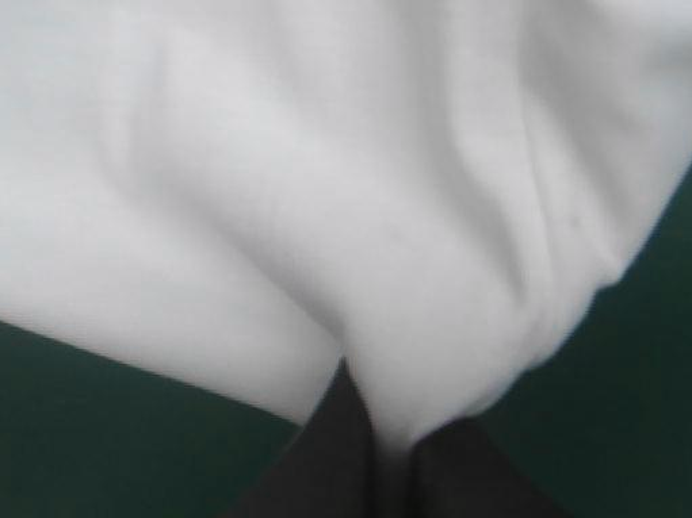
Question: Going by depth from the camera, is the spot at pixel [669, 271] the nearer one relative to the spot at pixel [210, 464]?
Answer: yes

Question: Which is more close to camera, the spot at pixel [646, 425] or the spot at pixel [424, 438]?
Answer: the spot at pixel [424, 438]

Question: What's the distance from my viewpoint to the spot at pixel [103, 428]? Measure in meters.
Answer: ~0.188 m

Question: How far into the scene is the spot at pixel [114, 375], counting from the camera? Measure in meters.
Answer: ~0.180 m

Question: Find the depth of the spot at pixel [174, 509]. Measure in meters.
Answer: ~0.188 m

